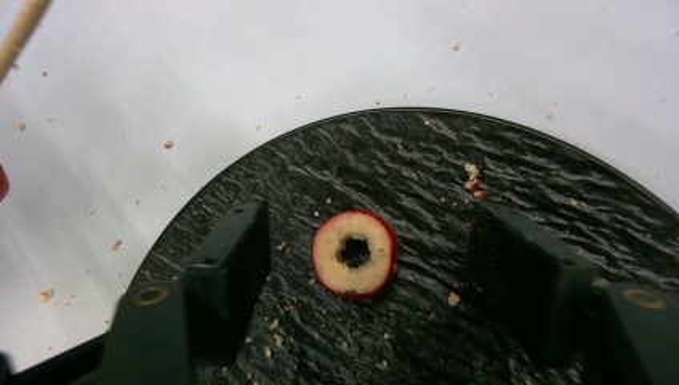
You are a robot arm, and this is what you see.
For point [378, 103] and point [45, 92], whose distance to the camera is larger? Use a full sentence.
Answer: Between point [378, 103] and point [45, 92], the one lying at greater depth is point [45, 92].
distance from the plate at [415, 161] to point [575, 84] (mm)? Use a full sentence.
Answer: The Euclidean distance from the plate at [415, 161] to point [575, 84] measures 76 millimeters.
What's the spatial distance between point [486, 48] and point [45, 92] (mm)? Use a full sentence.
Answer: The distance from point [486, 48] to point [45, 92] is 243 millimeters.
Out of point [615, 286] and point [575, 84], which is closer in? Use a full sentence.
Answer: Of point [575, 84] and point [615, 286], the one nearer the lens is point [615, 286].
